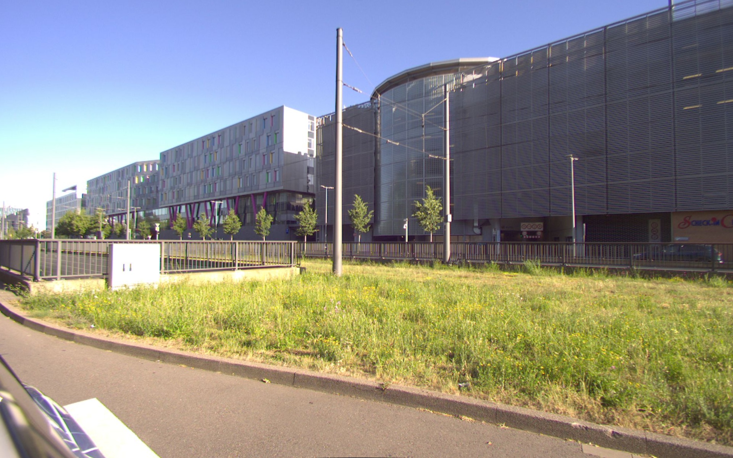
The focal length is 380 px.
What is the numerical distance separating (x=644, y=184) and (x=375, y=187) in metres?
33.7

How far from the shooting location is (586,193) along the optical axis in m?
39.4

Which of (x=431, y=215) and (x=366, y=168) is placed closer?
(x=431, y=215)

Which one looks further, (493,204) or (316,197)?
(316,197)

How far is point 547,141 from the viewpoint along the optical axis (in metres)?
42.1

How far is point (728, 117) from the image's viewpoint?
3281 cm

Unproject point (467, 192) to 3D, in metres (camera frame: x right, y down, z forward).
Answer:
(13.53, -4.32, 48.25)

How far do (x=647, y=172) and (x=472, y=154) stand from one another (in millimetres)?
18093

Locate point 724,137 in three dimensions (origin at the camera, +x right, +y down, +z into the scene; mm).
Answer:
(31205, -7495, 32694)

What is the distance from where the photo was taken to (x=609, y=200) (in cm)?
3805

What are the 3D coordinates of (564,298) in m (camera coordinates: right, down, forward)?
(4.54, 1.54, 8.52)

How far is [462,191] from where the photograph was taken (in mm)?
48574

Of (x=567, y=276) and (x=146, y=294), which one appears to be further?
(x=567, y=276)

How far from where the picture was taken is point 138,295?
8.98 meters

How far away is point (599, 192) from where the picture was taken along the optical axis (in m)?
38.6

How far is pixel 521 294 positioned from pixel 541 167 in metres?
37.4

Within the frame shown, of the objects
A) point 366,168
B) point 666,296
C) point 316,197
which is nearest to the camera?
point 666,296

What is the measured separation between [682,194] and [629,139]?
668 centimetres

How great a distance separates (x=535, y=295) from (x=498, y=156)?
40.1m

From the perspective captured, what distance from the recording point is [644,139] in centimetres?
3630

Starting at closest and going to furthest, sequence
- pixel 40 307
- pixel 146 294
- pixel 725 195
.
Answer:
pixel 40 307 → pixel 146 294 → pixel 725 195

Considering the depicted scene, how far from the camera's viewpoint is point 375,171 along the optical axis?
59.3 meters

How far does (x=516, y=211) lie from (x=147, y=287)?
41536 mm
